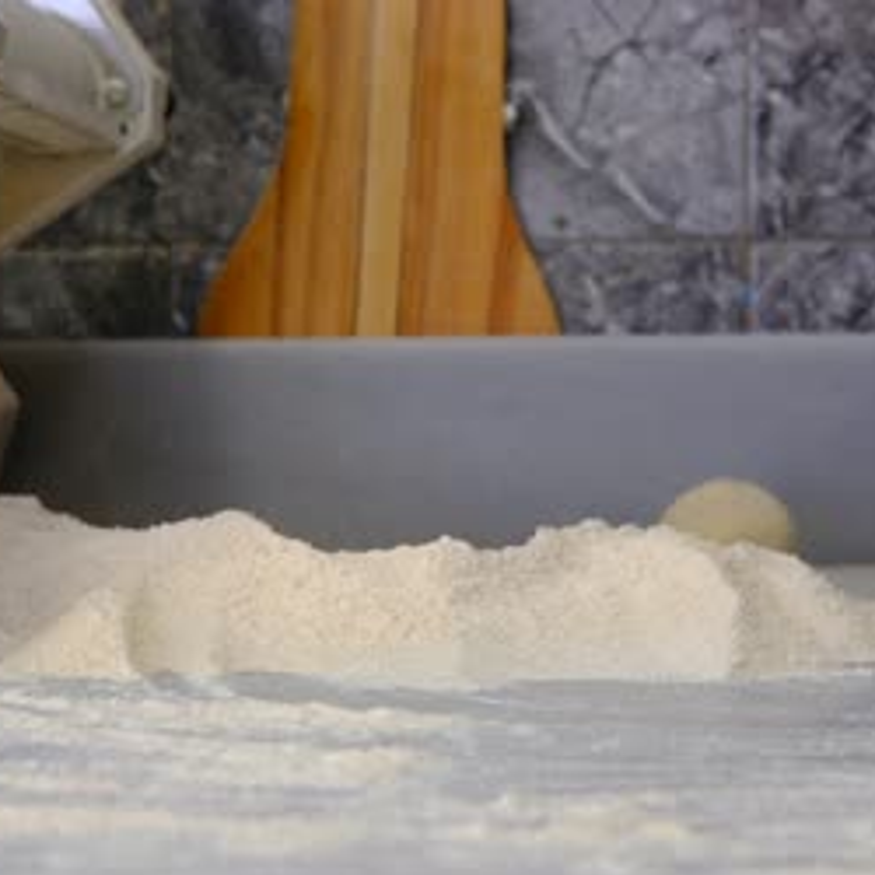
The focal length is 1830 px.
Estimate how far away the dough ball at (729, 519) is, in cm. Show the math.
Endpoints: (662, 513), (798, 533)
Physical size ≈ 12.0 cm
Size in pixels = sqrt((798 - 662)^2 + (533 - 513)^2) = 137 px
Distance from the camera = focal length * physical size / size in pixels = 1830 * 12.0 / 137 = 160.3 cm
